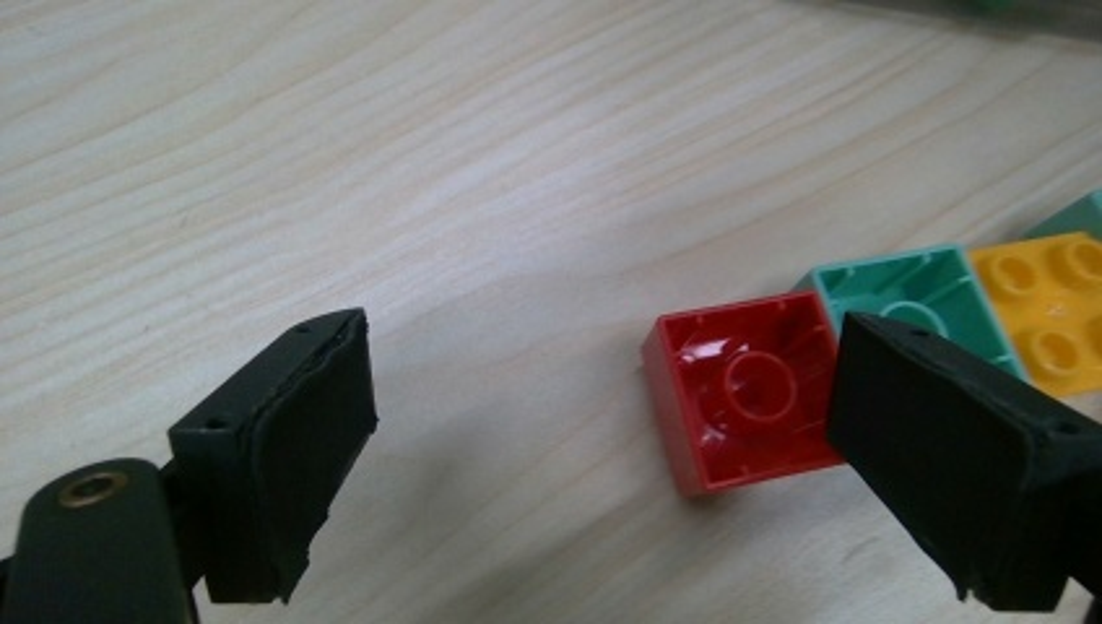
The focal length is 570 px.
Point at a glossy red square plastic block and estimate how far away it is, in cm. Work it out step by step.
Location: (739, 357)
Opposite edges: (729, 306), (767, 476)
Size in the image = sqrt((767 - 729)**2 + (476 - 306)**2) = 174 px
Physical size ~ 3.1 cm
Distance = focal length * physical size / size in the image = 570 * 3.1 / 174 = 10.2 cm
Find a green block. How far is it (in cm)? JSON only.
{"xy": [916, 287], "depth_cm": 11.4}
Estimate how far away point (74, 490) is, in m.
0.059
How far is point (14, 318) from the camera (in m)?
0.127
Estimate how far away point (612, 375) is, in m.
0.124
